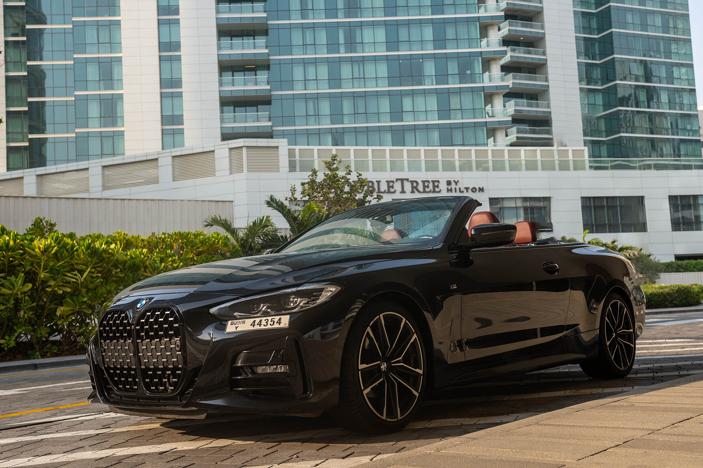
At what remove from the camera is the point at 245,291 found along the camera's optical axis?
4156mm

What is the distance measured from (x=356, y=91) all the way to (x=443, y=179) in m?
18.7

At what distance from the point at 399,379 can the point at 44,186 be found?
5682 cm

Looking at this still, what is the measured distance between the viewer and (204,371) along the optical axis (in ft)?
13.2

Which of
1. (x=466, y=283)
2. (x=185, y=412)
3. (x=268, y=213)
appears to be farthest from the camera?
(x=268, y=213)

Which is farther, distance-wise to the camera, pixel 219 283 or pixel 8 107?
pixel 8 107

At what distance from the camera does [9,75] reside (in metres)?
72.7

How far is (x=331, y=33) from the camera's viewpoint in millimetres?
67937

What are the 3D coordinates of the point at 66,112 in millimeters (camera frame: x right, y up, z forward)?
(-27218, 11594, 70870)

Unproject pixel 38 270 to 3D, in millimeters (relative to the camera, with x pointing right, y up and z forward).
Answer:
(-5320, -616, 12640)

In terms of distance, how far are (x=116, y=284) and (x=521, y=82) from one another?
61773mm

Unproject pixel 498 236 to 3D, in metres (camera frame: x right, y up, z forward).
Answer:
(0.98, -0.02, 5.02)

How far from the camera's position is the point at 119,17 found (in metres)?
67.4

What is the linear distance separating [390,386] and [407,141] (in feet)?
210

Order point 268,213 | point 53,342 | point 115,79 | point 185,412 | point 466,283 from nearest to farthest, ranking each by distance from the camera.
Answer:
1. point 185,412
2. point 466,283
3. point 53,342
4. point 268,213
5. point 115,79

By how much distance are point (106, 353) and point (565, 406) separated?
3065mm

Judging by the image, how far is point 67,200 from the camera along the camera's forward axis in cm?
3468

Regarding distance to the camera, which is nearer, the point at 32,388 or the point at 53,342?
the point at 32,388

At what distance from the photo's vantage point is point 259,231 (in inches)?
812

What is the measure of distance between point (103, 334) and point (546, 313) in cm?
318

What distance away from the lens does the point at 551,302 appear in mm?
5720

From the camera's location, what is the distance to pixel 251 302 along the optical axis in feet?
13.4

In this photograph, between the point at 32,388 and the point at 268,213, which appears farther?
the point at 268,213
